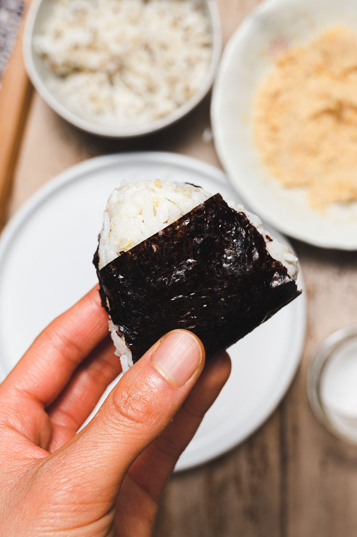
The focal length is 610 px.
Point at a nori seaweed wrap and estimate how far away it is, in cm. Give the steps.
Location: (194, 280)
Edge pixels: (103, 301), (280, 263)
Span in pixels = sqrt((280 - 103)^2 + (301 - 263)^2) = 181 px
True span: about 6.3 cm
Distance from the camera = focal length * true span / span in pixels = 610 * 6.3 / 181 = 21.2 cm
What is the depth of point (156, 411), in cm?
19.6
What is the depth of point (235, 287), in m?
0.211
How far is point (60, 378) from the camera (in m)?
0.266
